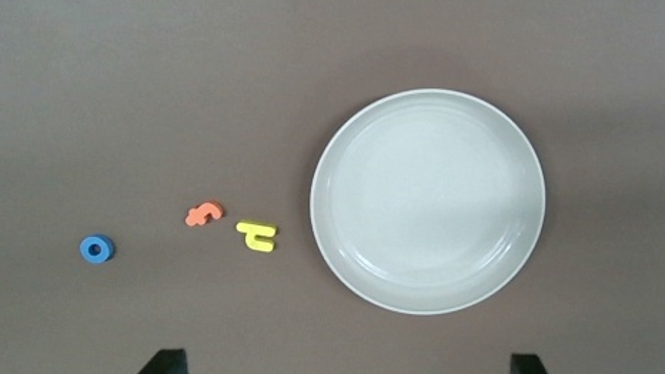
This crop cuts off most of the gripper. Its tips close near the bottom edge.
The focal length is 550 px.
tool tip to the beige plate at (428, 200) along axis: 32 cm
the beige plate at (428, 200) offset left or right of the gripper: right: 5 cm
